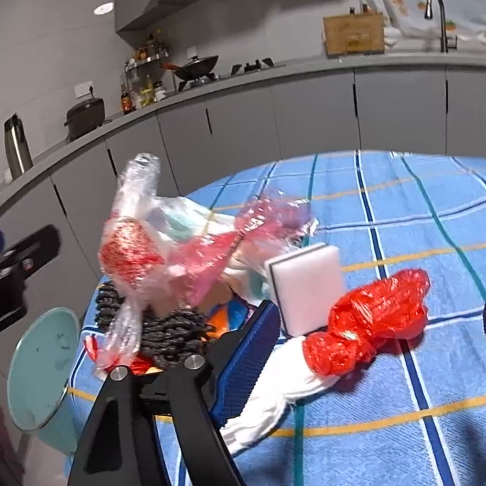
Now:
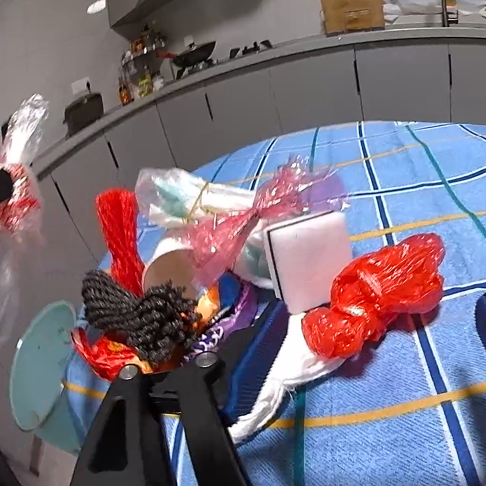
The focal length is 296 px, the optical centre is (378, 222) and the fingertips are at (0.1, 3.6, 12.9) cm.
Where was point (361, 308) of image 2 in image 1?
[354, 333]
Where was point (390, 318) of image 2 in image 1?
[380, 343]
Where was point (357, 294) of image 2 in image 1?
[351, 321]
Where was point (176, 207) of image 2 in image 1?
[182, 235]
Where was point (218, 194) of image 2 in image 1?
[223, 224]
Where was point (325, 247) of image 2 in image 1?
[321, 278]
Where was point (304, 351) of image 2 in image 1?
[304, 369]
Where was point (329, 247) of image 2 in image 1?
[325, 278]
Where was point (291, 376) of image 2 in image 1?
[292, 390]
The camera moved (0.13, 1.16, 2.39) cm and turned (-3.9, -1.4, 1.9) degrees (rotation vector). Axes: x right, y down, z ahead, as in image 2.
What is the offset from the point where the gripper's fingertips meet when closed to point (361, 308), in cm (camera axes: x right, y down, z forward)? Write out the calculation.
Same point in image 1: (354, 333)
Lens distortion: small
Corrected for the turn = (354, 333) rotated by (3.9, 1.4, -1.9) degrees = (365, 311)
Disparity in x = 365 - 361 = 4 px, too small to triangulate
Depth ~ 16.0 cm
Right of the camera ~ -0.9 cm
Down from the camera ~ 4.8 cm
Offset = (right, down, depth) - fingertips = (-0.9, 4.8, 16.0) - (0.1, 3.6, 12.9) = (-1.0, 1.2, 3.1) cm
If I closed now, would that point be between the fingertips? no
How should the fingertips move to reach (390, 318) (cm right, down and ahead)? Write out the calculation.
Same point in image 1: (380, 343)
Lens distortion: small
Corrected for the turn = (380, 343) rotated by (3.9, 1.4, -1.9) degrees = (391, 320)
Disparity in y = 320 - 318 = 2 px, too small to triangulate
Depth ~ 16.9 cm
Right of the camera ~ 0.7 cm
Down from the camera ~ 5.7 cm
Offset = (right, down, depth) - fingertips = (0.7, 5.7, 16.9) - (0.1, 3.6, 12.9) = (0.6, 2.1, 4.0) cm
If I closed now, would that point be between the fingertips? no
